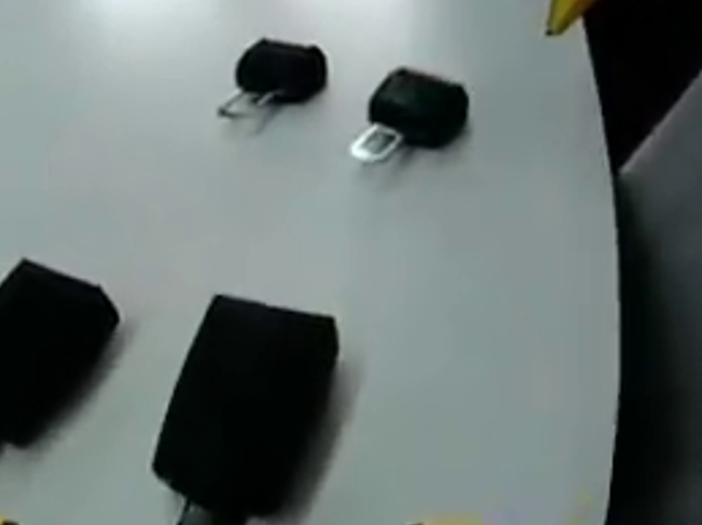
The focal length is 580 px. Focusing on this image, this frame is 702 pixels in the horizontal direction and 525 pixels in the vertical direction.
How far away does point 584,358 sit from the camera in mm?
233

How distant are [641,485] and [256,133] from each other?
10.91 inches

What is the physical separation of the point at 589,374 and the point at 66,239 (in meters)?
0.261

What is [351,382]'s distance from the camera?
0.736ft

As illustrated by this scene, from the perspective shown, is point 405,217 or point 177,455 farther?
point 405,217

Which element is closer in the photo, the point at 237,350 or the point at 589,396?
the point at 237,350

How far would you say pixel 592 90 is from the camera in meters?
0.374

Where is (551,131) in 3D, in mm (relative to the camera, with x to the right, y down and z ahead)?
(129, -79, 340)

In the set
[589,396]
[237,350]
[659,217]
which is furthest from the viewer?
[659,217]

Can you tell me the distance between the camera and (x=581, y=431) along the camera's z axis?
21.1 cm

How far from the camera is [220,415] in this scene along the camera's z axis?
0.181 meters

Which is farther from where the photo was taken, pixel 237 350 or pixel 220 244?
pixel 220 244

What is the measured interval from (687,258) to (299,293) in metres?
0.197

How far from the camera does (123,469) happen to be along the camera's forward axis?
0.193m

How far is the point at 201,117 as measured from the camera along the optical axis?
1.126ft

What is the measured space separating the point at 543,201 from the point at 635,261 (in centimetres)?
6.2

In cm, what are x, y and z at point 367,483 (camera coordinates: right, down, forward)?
(0.9, 7.9, 19.7)

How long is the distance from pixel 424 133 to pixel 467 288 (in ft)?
0.338

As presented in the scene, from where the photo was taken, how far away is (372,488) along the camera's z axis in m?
0.195

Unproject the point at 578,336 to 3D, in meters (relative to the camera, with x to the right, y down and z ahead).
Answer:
(0.103, 0.032, 0.240)

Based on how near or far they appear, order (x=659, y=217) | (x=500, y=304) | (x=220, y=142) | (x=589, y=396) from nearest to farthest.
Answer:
1. (x=589, y=396)
2. (x=500, y=304)
3. (x=659, y=217)
4. (x=220, y=142)

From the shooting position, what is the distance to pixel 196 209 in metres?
0.287

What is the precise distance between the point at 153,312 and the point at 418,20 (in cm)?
32.9
